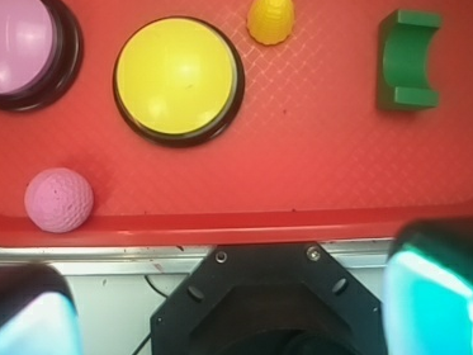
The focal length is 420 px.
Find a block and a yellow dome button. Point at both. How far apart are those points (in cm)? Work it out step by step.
Block: at (408, 58), depth ~ 28.5 cm
Yellow dome button: at (178, 76), depth ~ 25.9 cm
Gap in the image plane ~ 15.6 cm
Depth gap = 28.5 - 25.9 = 2.6 cm
Straight-line distance = sqrt(gap in the image plane**2 + depth gap**2) = sqrt(15.6**2 + 2.6**2) = 15.8 cm
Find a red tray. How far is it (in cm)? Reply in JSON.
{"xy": [232, 222], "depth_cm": 28.4}
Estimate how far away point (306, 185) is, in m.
0.294
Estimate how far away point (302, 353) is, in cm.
20.7
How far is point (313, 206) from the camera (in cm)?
29.3
